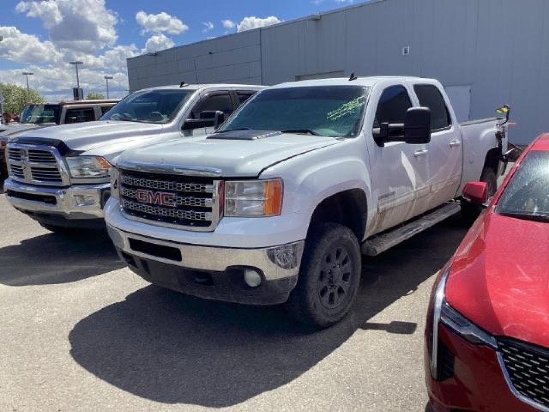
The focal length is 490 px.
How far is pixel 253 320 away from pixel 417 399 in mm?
1557

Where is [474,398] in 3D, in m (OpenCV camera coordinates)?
(0.85, 0.82, 2.09)

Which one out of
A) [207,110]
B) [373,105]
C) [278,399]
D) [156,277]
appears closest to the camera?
[278,399]

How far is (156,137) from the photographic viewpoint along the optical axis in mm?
6223

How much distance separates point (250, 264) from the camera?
10.6 feet

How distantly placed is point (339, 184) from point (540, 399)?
207cm

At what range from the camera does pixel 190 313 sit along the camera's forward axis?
4.21m

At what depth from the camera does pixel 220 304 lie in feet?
14.4

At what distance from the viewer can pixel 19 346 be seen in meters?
3.68

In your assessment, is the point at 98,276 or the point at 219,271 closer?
the point at 219,271

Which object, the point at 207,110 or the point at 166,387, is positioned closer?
the point at 166,387

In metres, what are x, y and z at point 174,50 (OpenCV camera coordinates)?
(-7.06, -11.01, 34.72)

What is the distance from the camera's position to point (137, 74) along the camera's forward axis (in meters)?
39.6

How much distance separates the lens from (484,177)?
6762 millimetres

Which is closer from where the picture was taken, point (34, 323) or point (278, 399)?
point (278, 399)

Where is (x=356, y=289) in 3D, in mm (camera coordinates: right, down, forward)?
(679, 692, 4051)

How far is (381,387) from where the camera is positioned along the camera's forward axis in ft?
9.98

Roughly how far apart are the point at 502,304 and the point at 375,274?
2.90 m

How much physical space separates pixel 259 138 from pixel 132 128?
2739 millimetres

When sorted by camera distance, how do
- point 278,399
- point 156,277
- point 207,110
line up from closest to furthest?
point 278,399
point 156,277
point 207,110

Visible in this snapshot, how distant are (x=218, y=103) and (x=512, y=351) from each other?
5880mm

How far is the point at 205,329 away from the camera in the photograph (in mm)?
3910

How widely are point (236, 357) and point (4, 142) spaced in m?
9.61
